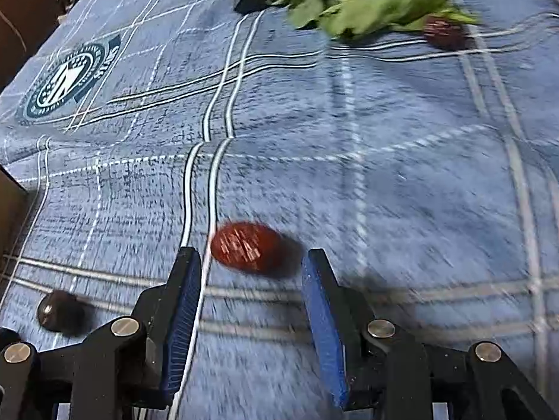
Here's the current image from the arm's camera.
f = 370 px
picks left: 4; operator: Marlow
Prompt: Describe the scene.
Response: A black gripper with blue inner pads reaches over a blue cloth patterned with pale lines. A reddish-brown oval item lies between its fingers, with a small dark round item to the left. Green leaves and another dark red item are near the top, and a round printed logo is at the upper left.

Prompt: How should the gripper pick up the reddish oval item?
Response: Close the fingers gently around its sides so it isn't squashed or rolled away.

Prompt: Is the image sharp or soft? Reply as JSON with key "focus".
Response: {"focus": "soft"}

Prompt: width of the wrinkled red date at (245, 246) (metres)? Round it.
Response: Edge to edge, the wrinkled red date at (245, 246) spans 0.02 meters.

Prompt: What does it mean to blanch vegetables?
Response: Boil briefly, then cool in ice water.

Prompt: What does the wrinkled red date at (245, 246) measure lengthwise (metres)? Round it.
Response: The longest side of the wrinkled red date at (245, 246) is approximately 0.03 meters.

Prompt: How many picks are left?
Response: There are 4 picks left.

